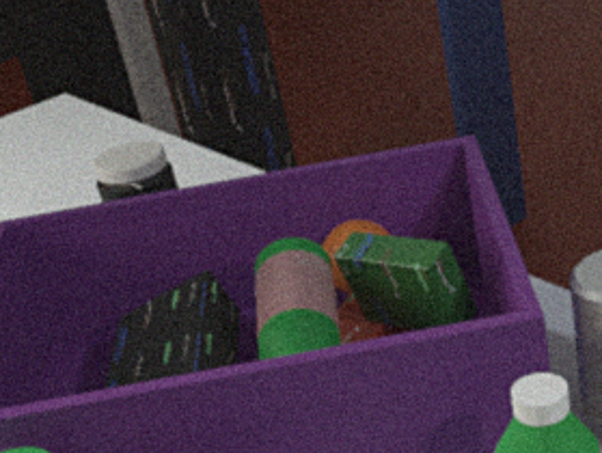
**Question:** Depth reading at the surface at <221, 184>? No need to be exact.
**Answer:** That's 0.98 metres.

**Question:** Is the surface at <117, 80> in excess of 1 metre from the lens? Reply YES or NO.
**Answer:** YES

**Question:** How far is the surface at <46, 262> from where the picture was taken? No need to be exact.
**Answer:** Maybe 1.00 metres.

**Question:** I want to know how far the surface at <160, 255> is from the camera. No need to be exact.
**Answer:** Its depth is about 1.00 metres.

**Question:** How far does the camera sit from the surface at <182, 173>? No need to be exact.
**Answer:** Around 1.34 metres.

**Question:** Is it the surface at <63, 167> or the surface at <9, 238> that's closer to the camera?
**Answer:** That would be the surface at <9, 238>.

